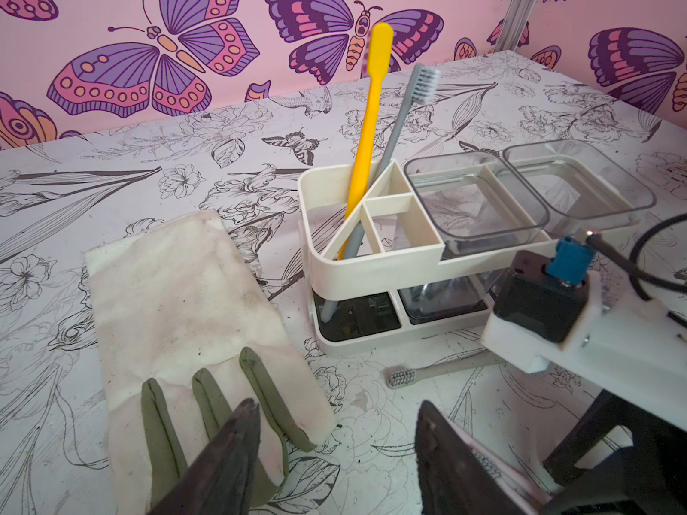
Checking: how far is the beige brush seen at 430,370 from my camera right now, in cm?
22.6 cm.
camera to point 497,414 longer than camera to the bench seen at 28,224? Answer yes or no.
No
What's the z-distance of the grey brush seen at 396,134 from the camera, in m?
Somewhere near 0.191 m.
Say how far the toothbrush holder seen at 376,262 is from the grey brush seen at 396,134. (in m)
~0.091 m
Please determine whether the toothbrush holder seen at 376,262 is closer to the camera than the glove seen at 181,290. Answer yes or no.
Yes
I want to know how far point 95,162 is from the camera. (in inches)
Looks like 14.9 in.
